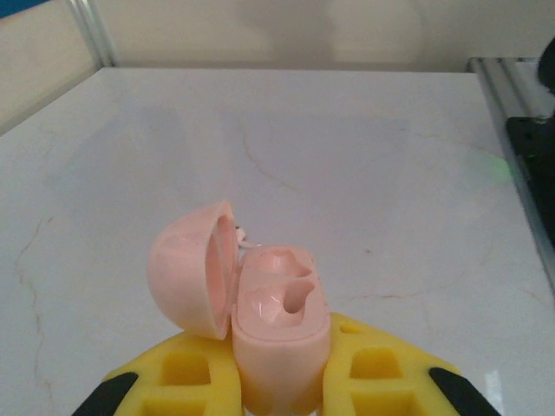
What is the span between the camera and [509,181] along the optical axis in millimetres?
350

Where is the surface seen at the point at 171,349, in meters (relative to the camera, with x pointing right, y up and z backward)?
(-0.022, -0.030, -0.070)

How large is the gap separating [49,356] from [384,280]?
26.9 centimetres

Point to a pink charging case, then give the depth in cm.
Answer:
[279, 325], 7.1 cm

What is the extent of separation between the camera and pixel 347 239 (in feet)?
1.033

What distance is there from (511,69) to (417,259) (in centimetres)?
42.7

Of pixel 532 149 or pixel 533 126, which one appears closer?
pixel 532 149

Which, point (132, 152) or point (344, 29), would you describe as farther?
point (344, 29)

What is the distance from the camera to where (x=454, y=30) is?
1.823 feet

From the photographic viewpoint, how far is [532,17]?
1.706 feet

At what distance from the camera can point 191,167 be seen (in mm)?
419

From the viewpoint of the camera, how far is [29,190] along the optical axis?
0.415 metres

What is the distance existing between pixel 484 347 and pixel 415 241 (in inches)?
3.93

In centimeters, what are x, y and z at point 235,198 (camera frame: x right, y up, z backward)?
(-4.6, 0.8, -37.0)

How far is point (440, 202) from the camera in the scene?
338 mm

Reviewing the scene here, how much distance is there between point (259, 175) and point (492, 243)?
24.2 cm

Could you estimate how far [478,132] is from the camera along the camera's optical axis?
0.418 m

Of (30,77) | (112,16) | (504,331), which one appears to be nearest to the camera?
(504,331)
